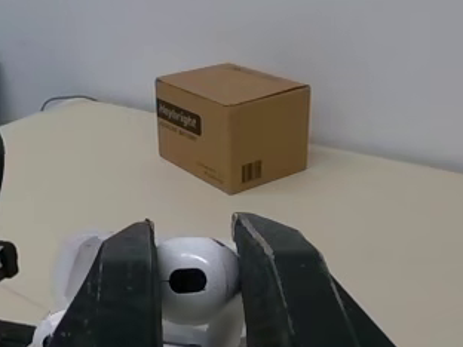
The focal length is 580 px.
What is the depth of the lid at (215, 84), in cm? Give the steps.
Physical span ≈ 13.9 cm
Edge pixels: (166, 84), (300, 84)
Span in pixels = 300 - 166 = 134 px
Depth = focal length × physical span / span in pixels = 580 × 13.9 / 134 = 60.2 cm
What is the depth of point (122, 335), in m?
0.065
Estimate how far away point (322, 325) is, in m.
0.067
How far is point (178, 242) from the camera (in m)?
0.094
